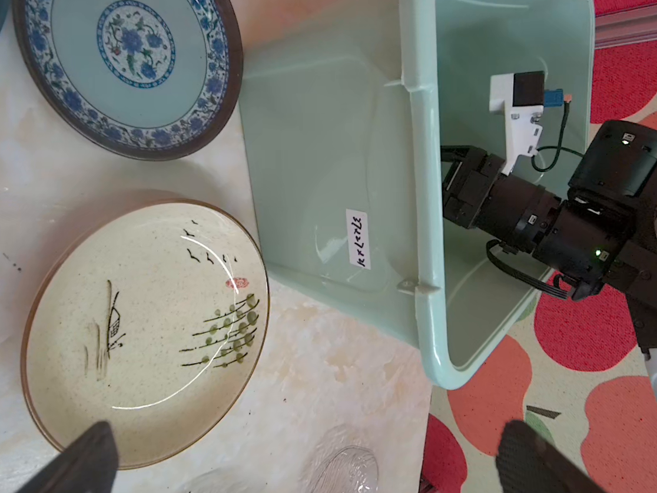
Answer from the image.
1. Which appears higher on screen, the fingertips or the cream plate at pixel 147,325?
The cream plate at pixel 147,325.
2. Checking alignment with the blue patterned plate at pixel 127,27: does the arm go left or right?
Left.
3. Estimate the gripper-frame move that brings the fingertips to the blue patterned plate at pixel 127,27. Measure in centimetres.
12 cm to the left, 7 cm up and 24 cm forward.
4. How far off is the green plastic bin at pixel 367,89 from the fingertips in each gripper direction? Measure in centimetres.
4 cm to the right, 5 cm up and 17 cm forward.
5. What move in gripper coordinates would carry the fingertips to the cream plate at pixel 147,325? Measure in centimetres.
12 cm to the left, 11 cm down and 17 cm forward.
